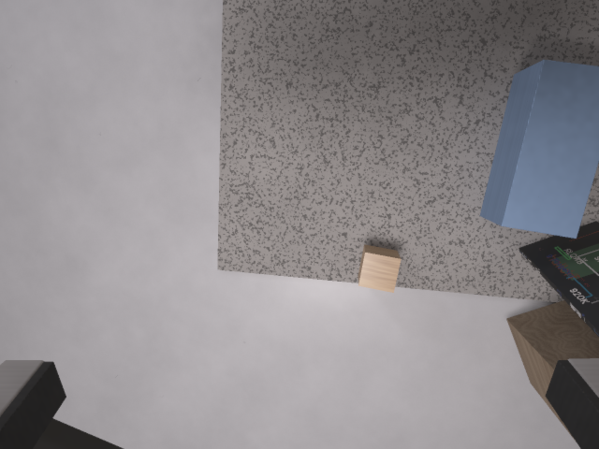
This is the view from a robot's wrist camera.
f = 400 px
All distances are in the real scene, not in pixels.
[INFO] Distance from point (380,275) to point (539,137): 15.2 centimeters
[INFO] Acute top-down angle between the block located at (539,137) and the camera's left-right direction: 81 deg
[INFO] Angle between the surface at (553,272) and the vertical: 20 deg
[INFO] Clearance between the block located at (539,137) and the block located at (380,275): 7.4 centimeters
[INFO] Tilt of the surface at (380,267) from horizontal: 0 deg
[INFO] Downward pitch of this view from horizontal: 78 deg
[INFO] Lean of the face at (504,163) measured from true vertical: 0 deg
